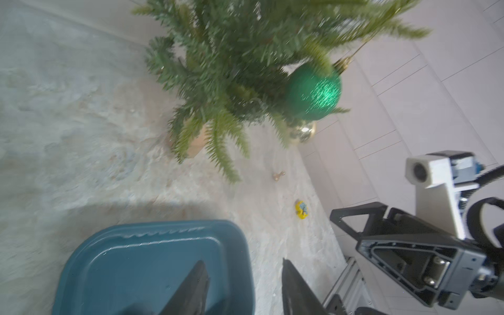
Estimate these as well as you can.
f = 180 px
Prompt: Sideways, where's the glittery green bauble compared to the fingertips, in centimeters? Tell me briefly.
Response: Roughly 6.8 cm right.

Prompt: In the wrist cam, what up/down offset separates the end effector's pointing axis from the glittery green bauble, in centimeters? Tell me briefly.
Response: Just 7.0 cm up.

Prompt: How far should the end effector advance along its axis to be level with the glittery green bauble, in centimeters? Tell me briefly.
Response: 12.4 cm.

